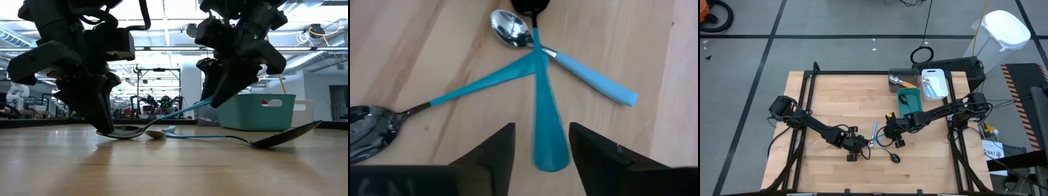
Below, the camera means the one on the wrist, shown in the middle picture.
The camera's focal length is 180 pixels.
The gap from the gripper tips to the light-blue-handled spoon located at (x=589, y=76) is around 8.8 cm.
